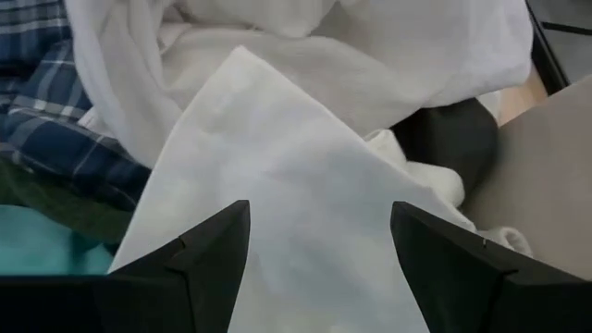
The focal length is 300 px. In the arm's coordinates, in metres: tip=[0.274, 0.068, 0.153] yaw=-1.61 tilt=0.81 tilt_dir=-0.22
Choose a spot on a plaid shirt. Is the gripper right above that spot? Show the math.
Plaid shirt: at (48, 144)
Going straight down, the gripper lands at: (306, 233)
Gap right in the image: about -0.124 m
Gap up in the image: about 0.038 m
Image right, in the arm's axes = (cos(yaw), sin(yaw)) = (cos(-1.61), sin(-1.61)) = (-0.039, -0.999)
Image up, in the arm's axes = (-sin(yaw), cos(yaw)) = (0.999, -0.039)
Move = gap right * image right + gap up * image up = -0.124 * (-0.039, -0.999) + 0.038 * (0.999, -0.039) = (0.043, 0.122) m
New position = tip + move = (0.274, 0.068) + (0.043, 0.122) = (0.317, 0.190) m
Length of the move = sqrt(0.043^2 + 0.122^2) = 0.129 m
Lined up (within 0.02 m)? 0.129 >= 0.02, so no
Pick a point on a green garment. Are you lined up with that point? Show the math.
Green garment: at (31, 191)
Going straight down, the gripper lands at: (306, 233)
Gap right in the image: about -0.126 m
Gap up in the image: about 0.016 m
Image right, in the arm's axes = (cos(yaw), sin(yaw)) = (cos(-1.61), sin(-1.61)) = (-0.039, -0.999)
Image up, in the arm's axes = (-sin(yaw), cos(yaw)) = (0.999, -0.039)
Move = gap right * image right + gap up * image up = -0.126 * (-0.039, -0.999) + 0.016 * (0.999, -0.039) = (0.021, 0.125) m
New position = tip + move = (0.274, 0.068) + (0.021, 0.125) = (0.295, 0.193) m
Length of the move = sqrt(0.021^2 + 0.125^2) = 0.127 m
Lined up (within 0.02 m)? 0.127 >= 0.02, so no
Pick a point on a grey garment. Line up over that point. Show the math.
Grey garment: at (533, 197)
Going straight down, the gripper lands at: (306, 233)
Gap right in the image: about 0.130 m
Gap up in the image: about 0.024 m
Image right, in the arm's axes = (cos(yaw), sin(yaw)) = (cos(-1.61), sin(-1.61)) = (-0.039, -0.999)
Image up, in the arm's axes = (-sin(yaw), cos(yaw)) = (0.999, -0.039)
Move = gap right * image right + gap up * image up = 0.130 * (-0.039, -0.999) + 0.024 * (0.999, -0.039) = (0.019, -0.131) m
New position = tip + move = (0.274, 0.068) + (0.019, -0.131) = (0.293, -0.063) m
Length of the move = sqrt(0.019^2 + (-0.131)^2) = 0.132 m
Lined up to begin with (within 0.02 m)? 0.132 >= 0.02, so no
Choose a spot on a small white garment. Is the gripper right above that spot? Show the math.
Small white garment: at (262, 148)
Going straight down, the gripper lands at: (306, 233)
Gap right in the image: about -0.023 m
Gap up in the image: about 0.033 m
Image right, in the arm's axes = (cos(yaw), sin(yaw)) = (cos(-1.61), sin(-1.61)) = (-0.039, -0.999)
Image up, in the arm's axes = (-sin(yaw), cos(yaw)) = (0.999, -0.039)
Move = gap right * image right + gap up * image up = -0.023 * (-0.039, -0.999) + 0.033 * (0.999, -0.039) = (0.034, 0.022) m
New position = tip + move = (0.274, 0.068) + (0.034, 0.022) = (0.308, 0.090) m
Length of the move = sqrt(0.034^2 + 0.022^2) = 0.040 m
Lined up (within 0.02 m)? 0.040 >= 0.02, so no
